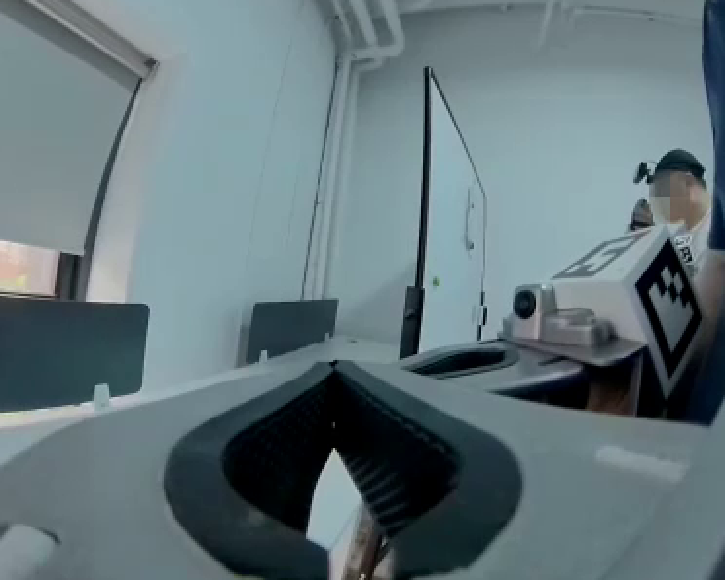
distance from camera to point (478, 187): 136.8 cm.
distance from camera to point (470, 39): 166.2 cm.
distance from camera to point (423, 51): 174.1 cm.
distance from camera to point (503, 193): 165.8 cm.
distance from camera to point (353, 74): 170.8 cm.
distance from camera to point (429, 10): 172.2 cm.
